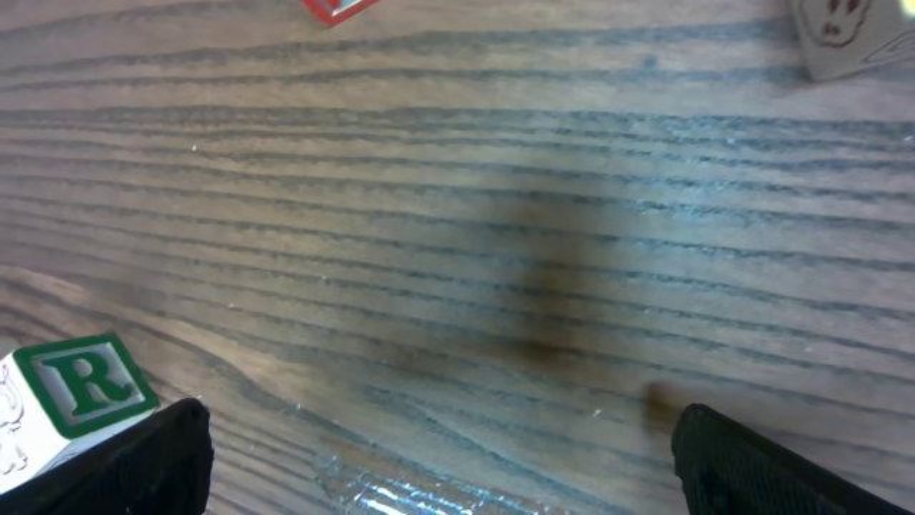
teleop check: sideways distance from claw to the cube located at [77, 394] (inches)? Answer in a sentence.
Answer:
For the fingers to line up with the cube located at [77, 394], the hand should shift 4.1 in left.
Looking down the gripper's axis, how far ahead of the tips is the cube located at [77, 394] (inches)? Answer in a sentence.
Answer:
Ignoring sideways offset, the cube located at [77, 394] is ahead of the fingertips along the tool axis by 1.1 in.
